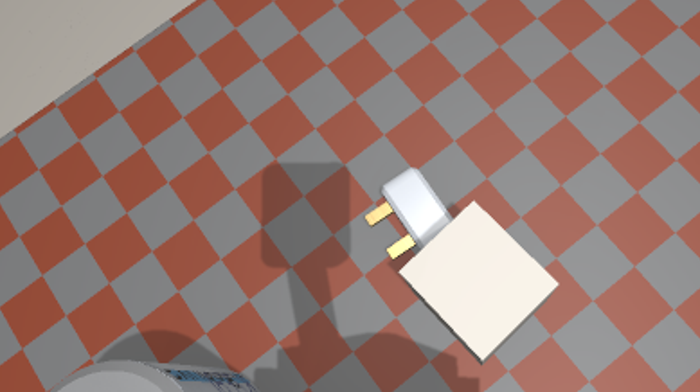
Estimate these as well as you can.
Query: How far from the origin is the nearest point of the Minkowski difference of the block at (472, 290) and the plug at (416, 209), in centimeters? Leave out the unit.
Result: 0.4
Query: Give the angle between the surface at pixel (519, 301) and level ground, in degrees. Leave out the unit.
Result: 0
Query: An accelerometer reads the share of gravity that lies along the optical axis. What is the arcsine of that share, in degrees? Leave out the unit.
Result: 72
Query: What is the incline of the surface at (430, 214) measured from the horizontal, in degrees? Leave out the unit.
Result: 1
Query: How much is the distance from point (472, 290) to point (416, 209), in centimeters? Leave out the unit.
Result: 7.8
